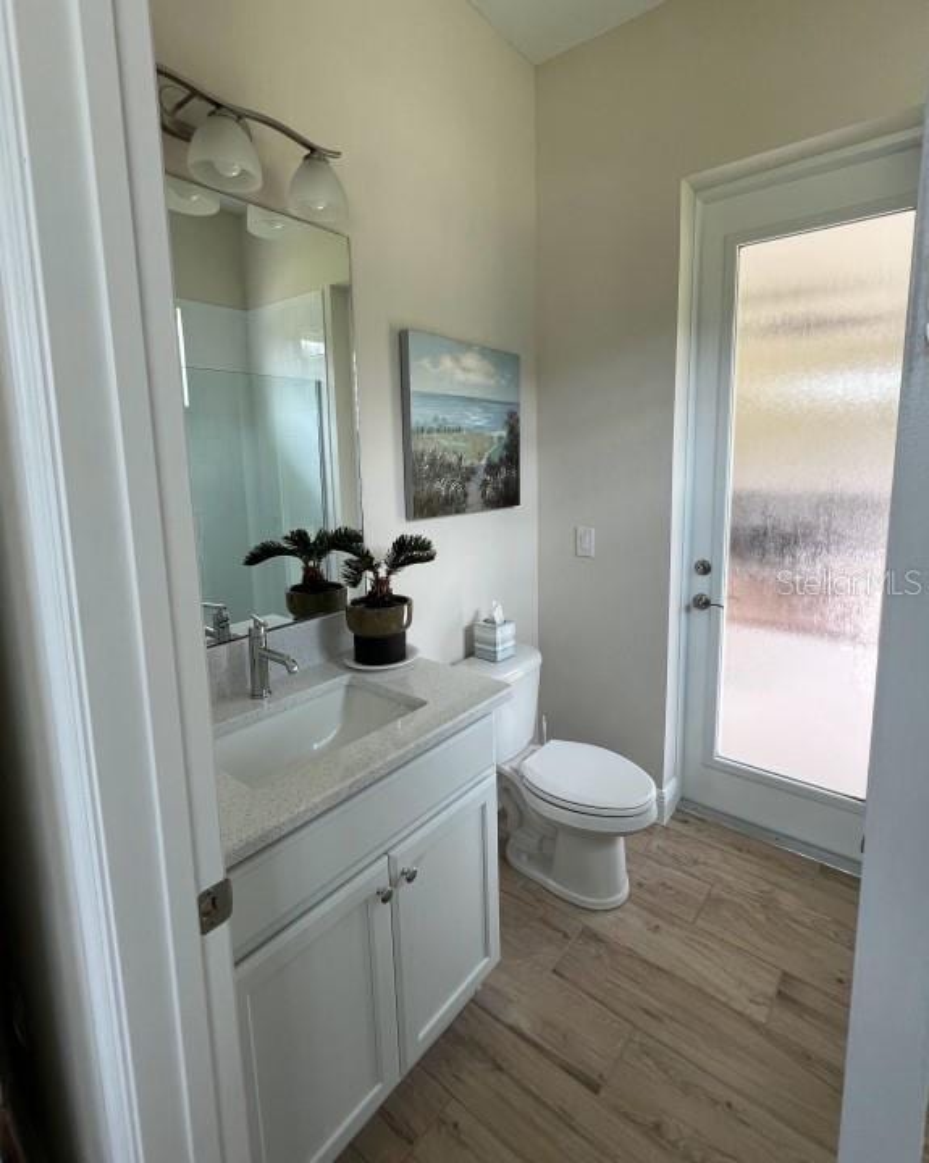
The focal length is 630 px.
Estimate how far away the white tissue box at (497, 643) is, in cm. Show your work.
Edges: (472, 641), (516, 641)
Physical span ≈ 15.2 cm
Span in the image = 516 - 472 = 44 px
Depth = focal length * physical span / span in the image = 630 * 15.2 / 44 = 217.6 cm
